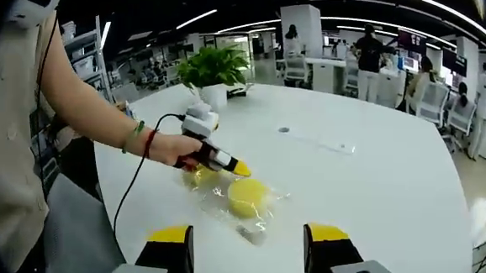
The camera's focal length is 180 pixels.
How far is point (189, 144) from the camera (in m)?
0.336
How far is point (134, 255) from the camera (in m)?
0.248
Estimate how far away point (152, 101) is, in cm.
136.6
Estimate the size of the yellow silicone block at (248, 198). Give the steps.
Physical size ≈ 7.7 cm
Endpoints: (248, 179), (248, 217)
Size in the image = 217 - 179 = 38 px
